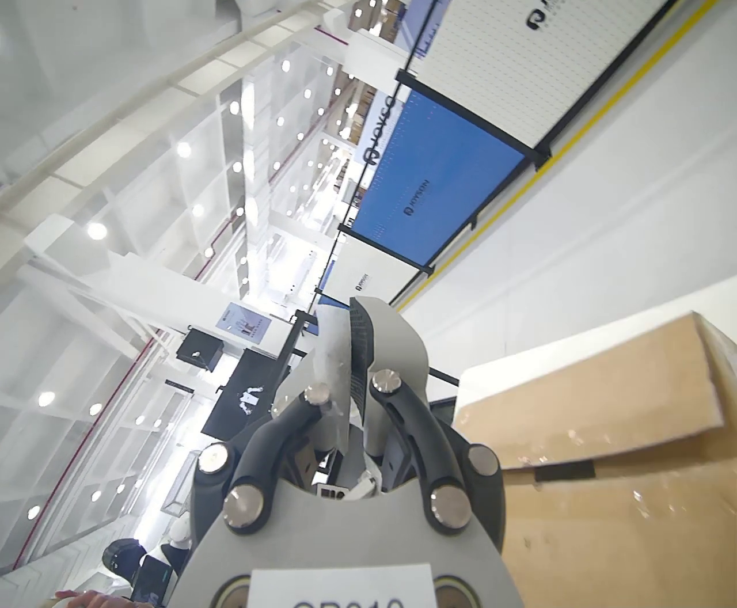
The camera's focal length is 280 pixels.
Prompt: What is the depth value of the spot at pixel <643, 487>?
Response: 7.2 in.

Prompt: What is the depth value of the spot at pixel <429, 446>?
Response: 2.7 in.

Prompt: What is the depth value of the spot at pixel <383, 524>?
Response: 2.2 in.

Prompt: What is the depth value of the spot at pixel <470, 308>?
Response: 78.2 in.

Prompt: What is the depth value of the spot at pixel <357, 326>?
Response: 4.3 in.

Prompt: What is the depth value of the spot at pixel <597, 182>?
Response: 51.7 in.

